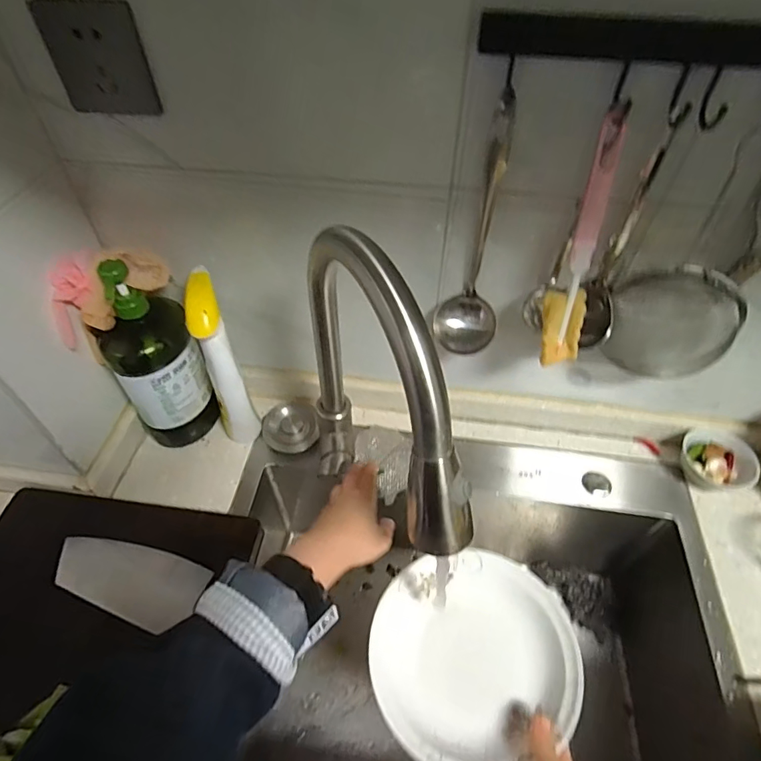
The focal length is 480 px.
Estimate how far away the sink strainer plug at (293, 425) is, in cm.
67.1
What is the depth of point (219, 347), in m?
0.57
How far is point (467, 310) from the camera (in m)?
0.44
